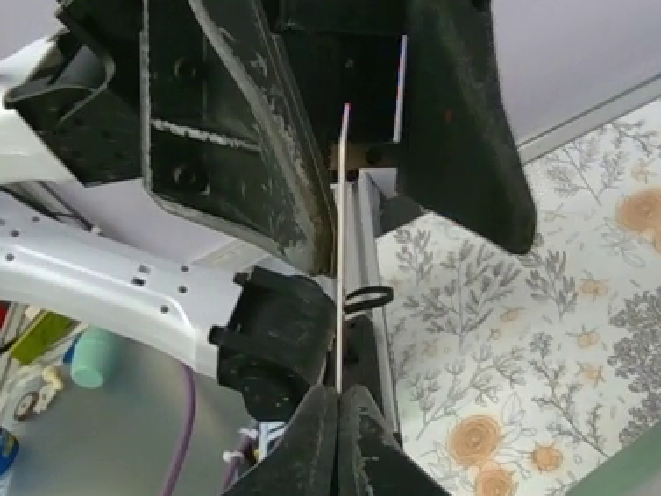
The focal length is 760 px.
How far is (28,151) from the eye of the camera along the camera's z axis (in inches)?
15.25

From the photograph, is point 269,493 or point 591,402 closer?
point 269,493

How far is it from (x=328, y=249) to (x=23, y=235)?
1.308 ft

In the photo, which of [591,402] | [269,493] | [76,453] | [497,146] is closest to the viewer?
[269,493]

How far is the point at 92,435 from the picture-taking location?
77.3cm

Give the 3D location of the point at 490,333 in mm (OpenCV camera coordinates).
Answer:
(122, 66, 576)

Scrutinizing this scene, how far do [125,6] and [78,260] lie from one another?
0.246 m

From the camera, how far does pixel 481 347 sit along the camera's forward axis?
0.572 meters

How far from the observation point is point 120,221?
2.699ft

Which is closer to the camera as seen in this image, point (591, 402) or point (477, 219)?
point (477, 219)

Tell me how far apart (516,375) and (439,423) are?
0.215 ft

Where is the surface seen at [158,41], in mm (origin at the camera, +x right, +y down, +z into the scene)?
(-47, -57, 215)

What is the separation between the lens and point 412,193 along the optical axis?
0.237 metres

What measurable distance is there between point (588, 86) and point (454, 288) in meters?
0.281

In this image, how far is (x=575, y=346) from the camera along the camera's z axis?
0.524 meters

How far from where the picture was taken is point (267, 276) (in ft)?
1.715

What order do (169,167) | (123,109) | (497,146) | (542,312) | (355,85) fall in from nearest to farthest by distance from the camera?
(497,146) → (169,167) → (355,85) → (123,109) → (542,312)

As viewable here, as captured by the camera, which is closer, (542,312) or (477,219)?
(477,219)

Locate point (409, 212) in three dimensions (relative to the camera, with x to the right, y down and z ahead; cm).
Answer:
(7.6, -3.2, 73.4)

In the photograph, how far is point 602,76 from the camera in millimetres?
757

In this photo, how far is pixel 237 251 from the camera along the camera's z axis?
0.842 m

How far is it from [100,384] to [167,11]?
2.223 feet

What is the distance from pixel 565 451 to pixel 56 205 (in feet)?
1.862
